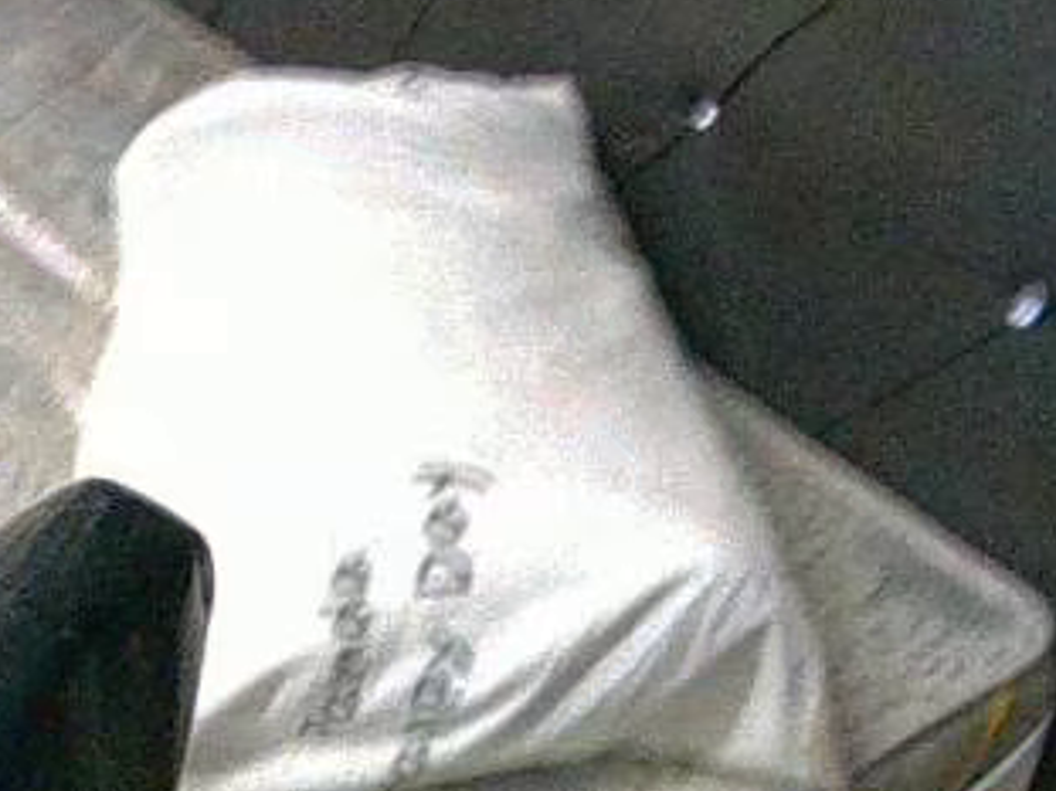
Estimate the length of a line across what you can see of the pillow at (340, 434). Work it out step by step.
Physical size ≈ 33.3 cm
Endpoints: (82, 438), (714, 430)
Size in pixels = √((714 − 82)² + (438 − 430)²) = 632 px
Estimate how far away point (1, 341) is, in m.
0.902
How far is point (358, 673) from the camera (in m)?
0.594
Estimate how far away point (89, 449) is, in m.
0.748
